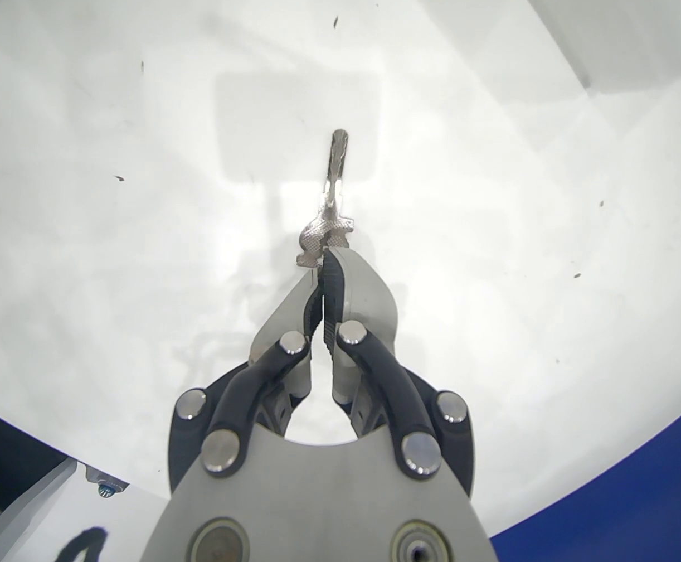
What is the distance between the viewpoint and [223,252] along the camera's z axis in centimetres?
12.6

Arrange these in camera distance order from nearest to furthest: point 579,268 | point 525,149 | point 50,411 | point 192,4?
point 192,4, point 525,149, point 579,268, point 50,411

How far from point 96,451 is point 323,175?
0.845 feet

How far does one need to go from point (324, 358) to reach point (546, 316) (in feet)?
0.44

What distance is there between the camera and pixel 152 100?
0.10 metres

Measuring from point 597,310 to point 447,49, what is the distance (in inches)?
6.62

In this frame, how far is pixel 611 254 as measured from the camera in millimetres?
142

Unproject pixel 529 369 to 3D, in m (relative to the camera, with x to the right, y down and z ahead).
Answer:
(0.122, 0.058, 0.175)

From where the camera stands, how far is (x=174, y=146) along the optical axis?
10.4 cm

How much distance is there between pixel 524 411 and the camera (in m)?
0.19

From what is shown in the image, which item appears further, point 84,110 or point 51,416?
point 51,416

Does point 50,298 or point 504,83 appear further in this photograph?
point 50,298

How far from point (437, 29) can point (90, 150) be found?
0.497 feet

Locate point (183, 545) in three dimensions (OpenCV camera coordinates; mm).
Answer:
(-28, 47, 44)

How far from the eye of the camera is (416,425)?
0.211ft

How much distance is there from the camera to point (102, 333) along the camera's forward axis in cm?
14.1

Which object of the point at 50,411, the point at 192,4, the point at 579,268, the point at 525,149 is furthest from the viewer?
the point at 50,411

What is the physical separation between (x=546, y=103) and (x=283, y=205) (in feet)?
0.41

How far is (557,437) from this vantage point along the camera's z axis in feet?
0.69

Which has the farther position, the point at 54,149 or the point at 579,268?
the point at 579,268

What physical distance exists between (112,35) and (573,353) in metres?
0.29

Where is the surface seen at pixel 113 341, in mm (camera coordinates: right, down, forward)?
(-131, 35, 144)

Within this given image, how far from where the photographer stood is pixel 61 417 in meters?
0.17
